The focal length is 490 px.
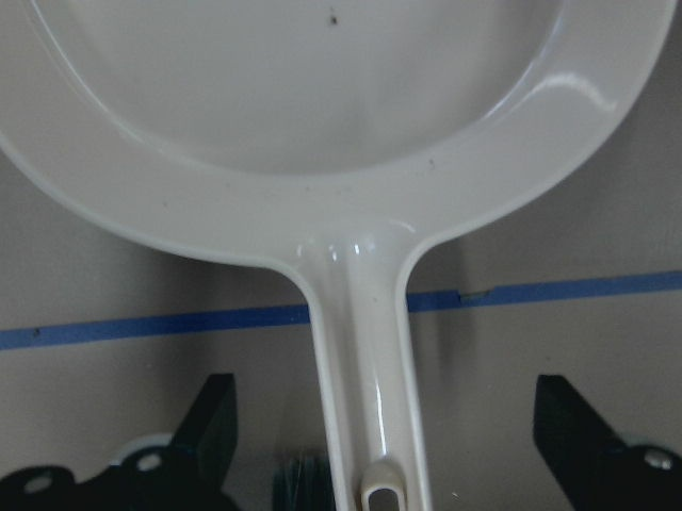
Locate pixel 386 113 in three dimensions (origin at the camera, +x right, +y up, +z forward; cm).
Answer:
(1.6, 5.7, 20.0)

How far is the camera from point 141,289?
0.214 m

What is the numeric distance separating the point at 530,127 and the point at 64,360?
0.225m

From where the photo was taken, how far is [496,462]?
253 mm

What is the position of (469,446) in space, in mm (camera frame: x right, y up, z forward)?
(63, -97, 249)

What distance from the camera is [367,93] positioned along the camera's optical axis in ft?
0.647

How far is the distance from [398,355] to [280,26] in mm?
131

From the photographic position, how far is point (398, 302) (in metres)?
0.180

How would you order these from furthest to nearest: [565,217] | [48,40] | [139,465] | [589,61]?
[565,217]
[589,61]
[48,40]
[139,465]

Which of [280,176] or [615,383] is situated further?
[615,383]

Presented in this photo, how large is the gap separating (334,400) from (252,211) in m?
0.077

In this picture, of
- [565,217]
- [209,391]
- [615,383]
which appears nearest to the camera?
[209,391]

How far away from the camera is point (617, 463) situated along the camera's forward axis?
0.099 m

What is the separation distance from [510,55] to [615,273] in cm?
11.0

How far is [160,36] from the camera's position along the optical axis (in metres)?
0.184

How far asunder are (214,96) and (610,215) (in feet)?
0.581

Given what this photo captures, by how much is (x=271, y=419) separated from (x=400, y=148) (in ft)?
0.461

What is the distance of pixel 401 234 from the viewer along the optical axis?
0.188 metres

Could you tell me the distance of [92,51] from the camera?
0.182m

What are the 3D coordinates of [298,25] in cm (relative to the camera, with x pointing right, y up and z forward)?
(-1.8, 8.8, 18.8)

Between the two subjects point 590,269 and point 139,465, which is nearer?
point 139,465

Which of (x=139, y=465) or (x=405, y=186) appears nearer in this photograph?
(x=139, y=465)

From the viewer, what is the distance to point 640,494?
9.1cm
